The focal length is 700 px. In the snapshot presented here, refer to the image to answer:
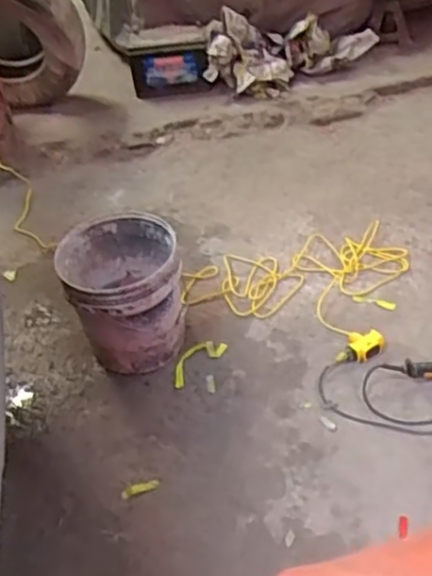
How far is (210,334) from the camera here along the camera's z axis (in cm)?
183.9

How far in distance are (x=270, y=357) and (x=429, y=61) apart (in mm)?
1558

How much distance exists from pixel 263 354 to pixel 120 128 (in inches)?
42.21

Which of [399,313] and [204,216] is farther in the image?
[204,216]

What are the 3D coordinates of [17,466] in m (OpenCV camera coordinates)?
(-0.455, 0.410, 1.582)

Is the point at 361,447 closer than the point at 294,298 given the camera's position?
Yes

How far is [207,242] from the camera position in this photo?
2088 mm

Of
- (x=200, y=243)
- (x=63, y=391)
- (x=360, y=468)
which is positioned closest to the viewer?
(x=360, y=468)

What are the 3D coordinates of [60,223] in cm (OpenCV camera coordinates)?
(-49.5, -20.5, 223.3)

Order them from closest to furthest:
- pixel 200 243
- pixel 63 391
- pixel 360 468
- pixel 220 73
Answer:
pixel 360 468, pixel 63 391, pixel 200 243, pixel 220 73

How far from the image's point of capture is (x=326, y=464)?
1.526 meters

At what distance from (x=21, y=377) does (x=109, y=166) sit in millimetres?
887

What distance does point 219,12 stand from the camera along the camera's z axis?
2604 millimetres

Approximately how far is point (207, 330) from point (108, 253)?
325 mm

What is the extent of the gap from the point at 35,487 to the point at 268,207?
3.590ft

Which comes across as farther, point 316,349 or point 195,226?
point 195,226

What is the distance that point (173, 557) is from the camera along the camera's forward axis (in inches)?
55.72

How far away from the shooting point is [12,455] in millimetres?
1601

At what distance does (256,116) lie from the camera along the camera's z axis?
8.085 ft

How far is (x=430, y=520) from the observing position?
1.446 meters

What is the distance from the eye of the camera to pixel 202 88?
2.551 meters

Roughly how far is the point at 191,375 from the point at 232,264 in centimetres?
39.5

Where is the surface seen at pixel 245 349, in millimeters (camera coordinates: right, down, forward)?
(76, 159, 1779)
